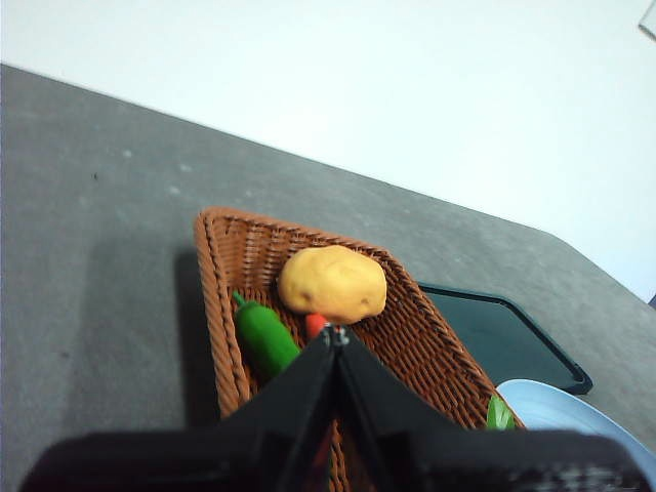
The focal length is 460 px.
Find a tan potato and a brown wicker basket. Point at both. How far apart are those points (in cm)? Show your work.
Tan potato: at (335, 282), depth: about 35.7 cm
Brown wicker basket: at (244, 248), depth: about 39.0 cm
Offset in the image plane: about 8.1 cm
Depth offset = 39.0 - 35.7 = 3.3 cm
Distance = sqrt(offset in the image plane^2 + depth offset^2) = sqrt(8.1^2 + 3.3^2) = 8.7 cm
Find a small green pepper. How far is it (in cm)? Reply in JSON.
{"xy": [270, 345], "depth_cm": 29.4}
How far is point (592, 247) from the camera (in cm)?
126.9
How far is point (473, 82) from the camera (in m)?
0.876
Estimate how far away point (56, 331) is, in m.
0.286
